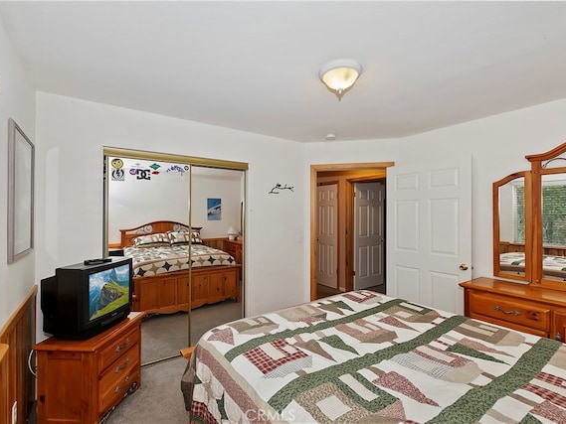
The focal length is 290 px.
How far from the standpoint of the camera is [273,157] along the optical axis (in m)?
3.58

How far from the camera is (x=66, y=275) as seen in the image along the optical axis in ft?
6.14

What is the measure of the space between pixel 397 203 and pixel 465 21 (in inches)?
89.0

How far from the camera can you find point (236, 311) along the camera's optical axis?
339cm

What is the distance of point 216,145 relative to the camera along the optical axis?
3.13 meters

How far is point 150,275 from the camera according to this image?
2903mm

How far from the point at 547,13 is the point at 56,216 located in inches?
132

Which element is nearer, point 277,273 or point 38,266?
point 38,266

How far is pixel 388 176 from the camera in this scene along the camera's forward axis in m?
3.55

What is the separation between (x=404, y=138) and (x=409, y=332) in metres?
2.55

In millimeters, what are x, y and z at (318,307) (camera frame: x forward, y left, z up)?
(2164, -268, -718)

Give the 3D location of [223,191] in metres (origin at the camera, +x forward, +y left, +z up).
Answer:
(3.25, 0.68, 0.24)

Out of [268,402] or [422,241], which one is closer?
[268,402]

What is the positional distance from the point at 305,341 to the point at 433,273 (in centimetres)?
212

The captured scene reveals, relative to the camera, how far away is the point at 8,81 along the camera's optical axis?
1530 mm

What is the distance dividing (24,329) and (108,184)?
1230mm

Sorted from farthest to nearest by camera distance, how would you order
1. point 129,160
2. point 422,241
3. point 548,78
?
point 422,241 → point 129,160 → point 548,78

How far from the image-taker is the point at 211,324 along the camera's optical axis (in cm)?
320

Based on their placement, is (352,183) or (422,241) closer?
(422,241)

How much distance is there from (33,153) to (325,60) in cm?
218

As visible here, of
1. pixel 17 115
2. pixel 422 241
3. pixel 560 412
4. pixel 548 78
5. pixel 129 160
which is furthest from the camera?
pixel 422 241

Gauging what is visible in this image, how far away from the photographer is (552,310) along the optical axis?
2.16 m

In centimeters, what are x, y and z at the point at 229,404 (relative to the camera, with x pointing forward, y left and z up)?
(130, 24, -88)
